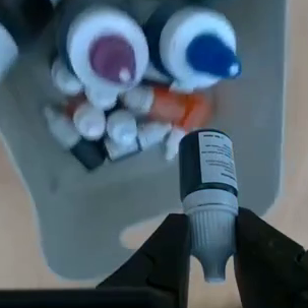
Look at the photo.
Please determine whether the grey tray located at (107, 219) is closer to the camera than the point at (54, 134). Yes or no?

No

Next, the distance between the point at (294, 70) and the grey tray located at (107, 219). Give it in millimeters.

~189 millimeters

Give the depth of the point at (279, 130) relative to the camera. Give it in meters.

~0.275 meters

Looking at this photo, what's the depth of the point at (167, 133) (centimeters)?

~24.5 centimeters

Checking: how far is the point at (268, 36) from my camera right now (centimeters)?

~23.0 centimeters

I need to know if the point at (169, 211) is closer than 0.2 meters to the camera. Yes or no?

No

